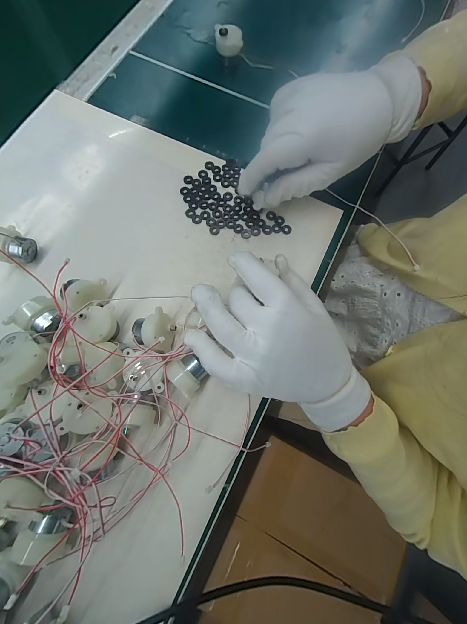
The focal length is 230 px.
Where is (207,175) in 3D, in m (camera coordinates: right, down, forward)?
(-0.029, -0.154, 0.262)

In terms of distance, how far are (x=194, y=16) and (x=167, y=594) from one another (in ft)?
2.095

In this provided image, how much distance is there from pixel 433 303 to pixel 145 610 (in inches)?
13.03

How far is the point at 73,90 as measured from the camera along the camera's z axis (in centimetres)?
28.8

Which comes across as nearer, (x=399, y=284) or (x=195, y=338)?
(x=195, y=338)

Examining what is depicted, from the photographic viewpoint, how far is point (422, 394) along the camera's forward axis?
0.202m

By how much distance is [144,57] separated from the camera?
302 mm

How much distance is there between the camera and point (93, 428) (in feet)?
0.593

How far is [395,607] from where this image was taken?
0.657 metres

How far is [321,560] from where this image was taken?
0.376m

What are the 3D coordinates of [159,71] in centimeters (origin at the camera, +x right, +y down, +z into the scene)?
(-9.7, -31.4, 30.3)

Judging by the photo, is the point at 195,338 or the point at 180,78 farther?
the point at 180,78

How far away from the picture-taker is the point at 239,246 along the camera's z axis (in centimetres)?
24.5

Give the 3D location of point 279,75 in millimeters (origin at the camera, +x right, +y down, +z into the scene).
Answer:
(58, -299, 294)

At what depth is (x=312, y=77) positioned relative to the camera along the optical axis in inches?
7.86

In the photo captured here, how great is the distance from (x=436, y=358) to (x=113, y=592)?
12.19 inches

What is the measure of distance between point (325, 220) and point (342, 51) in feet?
0.863

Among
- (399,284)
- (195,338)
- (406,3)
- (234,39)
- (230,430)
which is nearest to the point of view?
(195,338)

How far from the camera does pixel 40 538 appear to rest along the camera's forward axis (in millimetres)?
162

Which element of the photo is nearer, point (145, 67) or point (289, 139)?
point (289, 139)

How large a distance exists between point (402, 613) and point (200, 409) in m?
1.020

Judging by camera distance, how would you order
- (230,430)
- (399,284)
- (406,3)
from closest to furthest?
(230,430), (399,284), (406,3)

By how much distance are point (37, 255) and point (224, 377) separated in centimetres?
22.8
